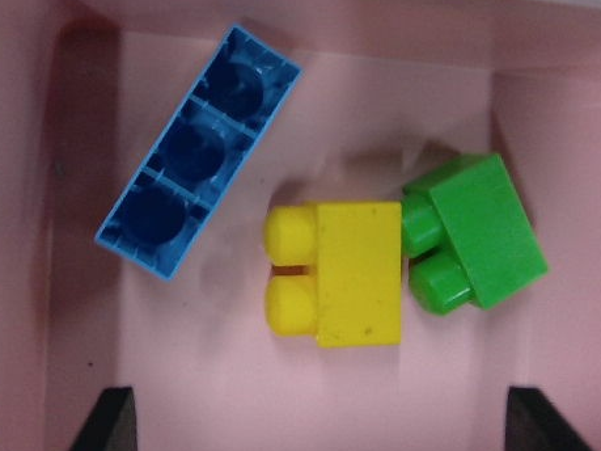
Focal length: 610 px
Question: Looking at the image, is the blue block near 229,108 situated on the gripper's left or right?
Answer: Left.

Question: What is the forward (approach-axis) distance from the jaw tips to the blue block near 229,108?
Answer: Approximately 11.5 cm.

Question: alignment move for the green block near 472,245?
Answer: 8.1 cm to the right, 0.8 cm up.

Question: How much more must the gripper move forward for its fingers to be level with the green block near 472,245?
Answer: Approximately 14.0 cm.

